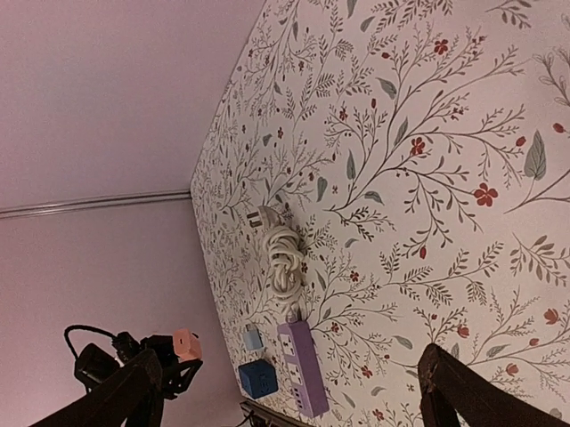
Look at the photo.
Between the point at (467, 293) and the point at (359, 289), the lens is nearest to the point at (467, 293).
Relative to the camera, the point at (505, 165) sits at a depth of 177mm.
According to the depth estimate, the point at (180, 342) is 403mm from the camera.
